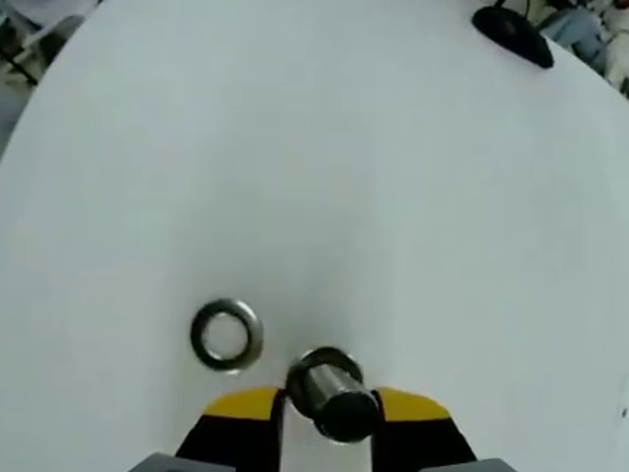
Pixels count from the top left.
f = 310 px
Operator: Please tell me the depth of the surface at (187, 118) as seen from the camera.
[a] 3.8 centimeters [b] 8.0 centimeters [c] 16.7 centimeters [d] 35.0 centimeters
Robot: [c] 16.7 centimeters
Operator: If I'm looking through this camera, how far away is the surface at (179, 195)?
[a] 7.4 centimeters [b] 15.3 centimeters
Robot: [b] 15.3 centimeters
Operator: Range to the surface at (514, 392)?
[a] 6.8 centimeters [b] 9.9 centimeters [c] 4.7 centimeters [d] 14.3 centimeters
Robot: [d] 14.3 centimeters
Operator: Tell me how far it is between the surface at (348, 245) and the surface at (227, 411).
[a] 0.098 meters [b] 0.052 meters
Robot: [a] 0.098 meters
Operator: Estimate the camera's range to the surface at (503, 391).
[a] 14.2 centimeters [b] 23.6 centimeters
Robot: [a] 14.2 centimeters
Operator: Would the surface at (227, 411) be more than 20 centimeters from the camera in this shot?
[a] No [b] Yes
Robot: [a] No
